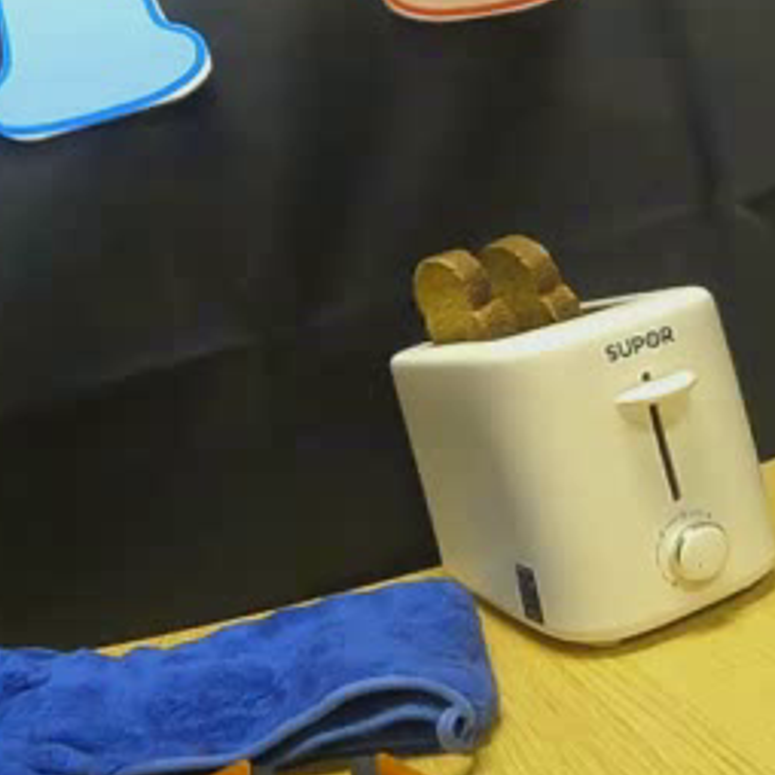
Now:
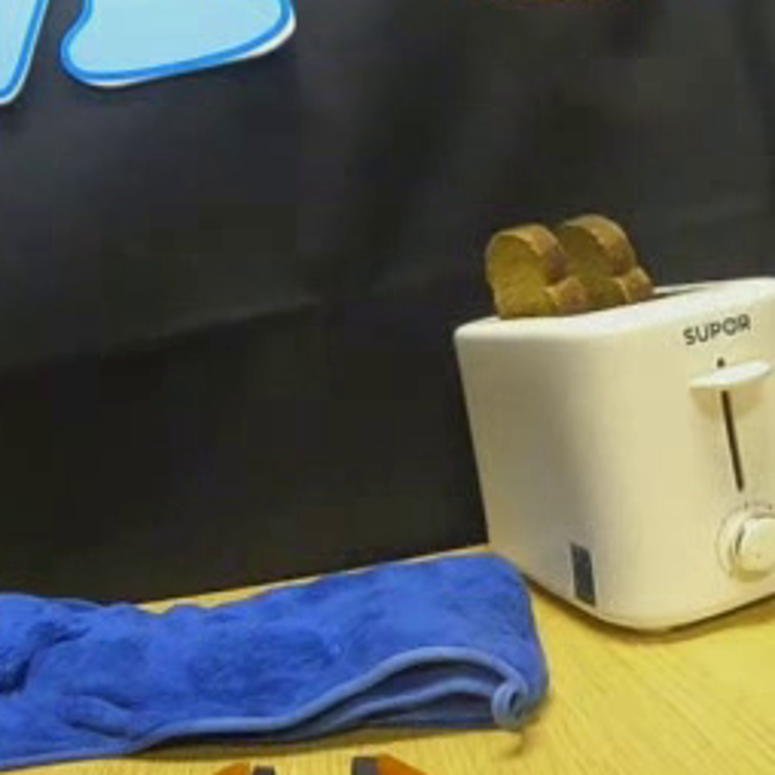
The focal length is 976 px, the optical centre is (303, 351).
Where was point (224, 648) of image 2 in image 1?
[179, 688]
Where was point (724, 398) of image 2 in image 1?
[652, 411]
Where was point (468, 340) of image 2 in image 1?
[403, 367]
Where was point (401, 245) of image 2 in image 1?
[333, 277]
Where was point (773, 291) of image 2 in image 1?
[695, 300]
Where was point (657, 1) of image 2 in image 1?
[573, 13]
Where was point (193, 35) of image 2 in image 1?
[112, 82]
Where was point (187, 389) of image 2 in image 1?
[132, 432]
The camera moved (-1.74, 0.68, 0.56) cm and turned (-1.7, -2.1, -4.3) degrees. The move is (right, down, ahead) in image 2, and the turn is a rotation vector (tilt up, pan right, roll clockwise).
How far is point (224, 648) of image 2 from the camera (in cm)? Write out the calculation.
Same point in image 1: (179, 688)
Lens distortion: too large to triangulate
Estimated depth ~ 42.1 cm
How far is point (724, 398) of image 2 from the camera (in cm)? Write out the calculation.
Same point in image 1: (652, 411)
Lens distortion: too large to triangulate
Estimated depth ~ 38.6 cm
